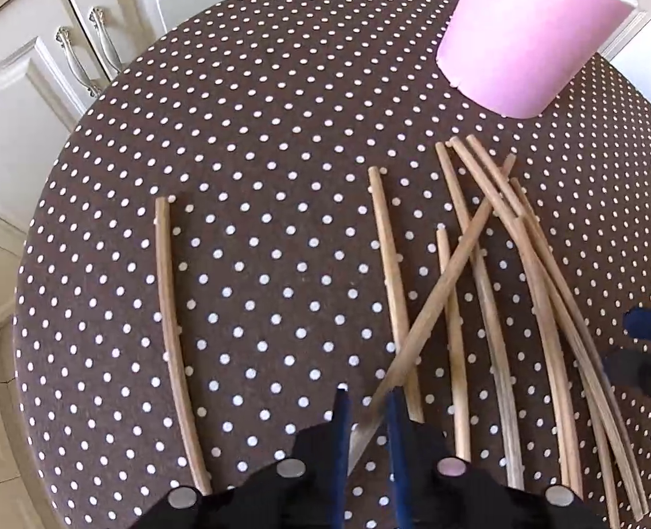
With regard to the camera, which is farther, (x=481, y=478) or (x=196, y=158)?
(x=196, y=158)

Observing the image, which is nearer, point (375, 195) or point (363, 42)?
point (375, 195)

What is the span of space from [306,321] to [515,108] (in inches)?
7.14

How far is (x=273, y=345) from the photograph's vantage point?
0.456 ft

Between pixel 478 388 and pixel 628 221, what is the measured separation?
0.545ft

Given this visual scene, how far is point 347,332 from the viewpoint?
5.59 inches

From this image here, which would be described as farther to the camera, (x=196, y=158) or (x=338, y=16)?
(x=338, y=16)

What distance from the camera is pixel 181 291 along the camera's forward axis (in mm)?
143

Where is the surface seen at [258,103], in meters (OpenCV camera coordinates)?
(-0.037, -0.086, 0.173)

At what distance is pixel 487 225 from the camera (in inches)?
6.38

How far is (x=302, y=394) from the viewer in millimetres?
133

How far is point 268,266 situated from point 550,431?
0.157m

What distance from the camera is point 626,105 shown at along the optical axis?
212 mm

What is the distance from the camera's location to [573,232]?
165 millimetres

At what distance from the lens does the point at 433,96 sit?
184 mm

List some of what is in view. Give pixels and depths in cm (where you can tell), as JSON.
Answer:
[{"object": "chopstick", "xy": [449, 283]}, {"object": "pink cup", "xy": [529, 35]}, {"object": "round brown polka-dot table", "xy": [248, 155], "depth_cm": 16.5}]

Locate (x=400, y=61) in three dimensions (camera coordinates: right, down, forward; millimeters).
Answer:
(42, -128, 191)

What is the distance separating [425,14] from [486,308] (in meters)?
0.219
